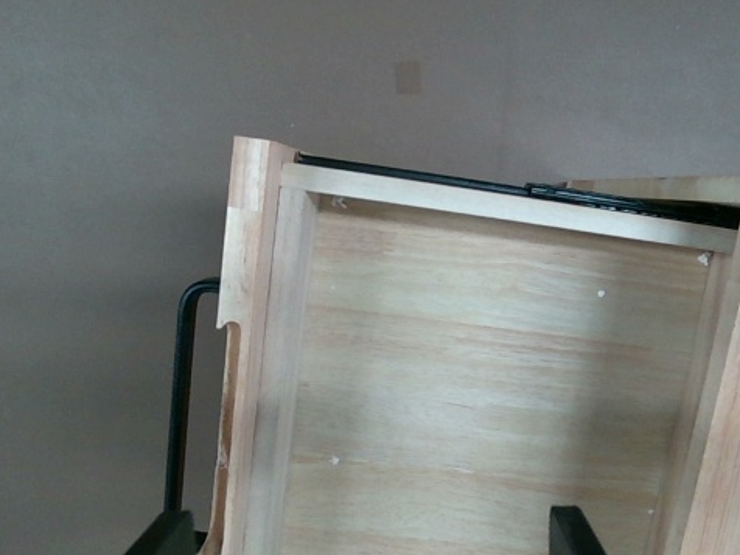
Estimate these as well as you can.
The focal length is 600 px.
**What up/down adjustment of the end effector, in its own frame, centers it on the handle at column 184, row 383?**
down: 2.9 cm

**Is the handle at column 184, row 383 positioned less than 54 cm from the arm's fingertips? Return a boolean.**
true

